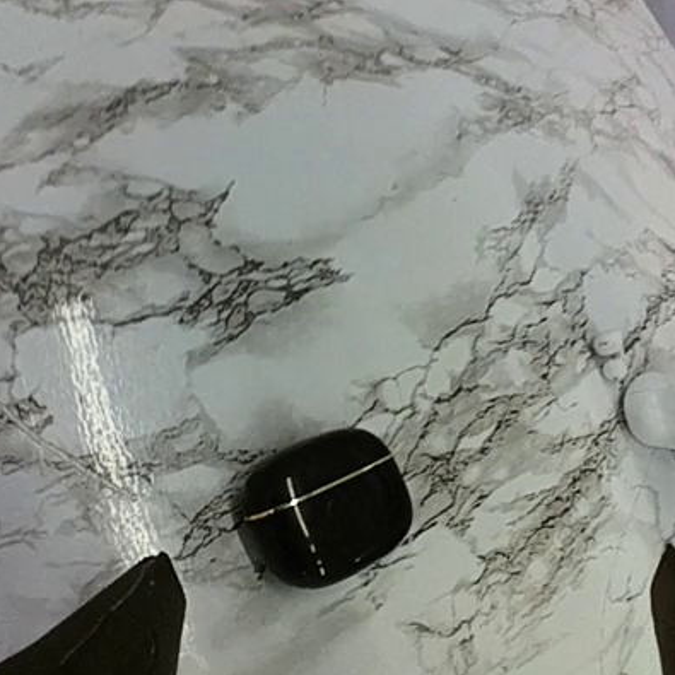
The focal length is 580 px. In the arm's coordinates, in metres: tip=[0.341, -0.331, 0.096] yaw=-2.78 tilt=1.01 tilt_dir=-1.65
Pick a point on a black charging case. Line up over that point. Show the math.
Black charging case: at (327, 506)
Where the gripper would land: (263, 573)
Offset right in the picture ~ 0.014 m
Offset up in the picture ~ 0.020 m
Picture right, in the arm's axes = (cos(yaw), sin(yaw)) = (cos(-2.78), sin(-2.78)) = (-0.935, -0.354)
Picture up, in the arm's axes = (-sin(yaw), cos(yaw)) = (0.354, -0.935)
Move = offset right * picture right + offset up * picture up = 0.014 * (-0.935, -0.354) + 0.020 * (0.354, -0.935) = (-0.006, -0.024) m
Target = tip + move = (0.341, -0.331) + (-0.006, -0.024) = (0.335, -0.355) m
Length of the move = sqrt((-0.006)**2 + (-0.024)**2) = 0.025 m
Lined up to begin with (within 0.02 m)? 0.025 >= 0.02, so no
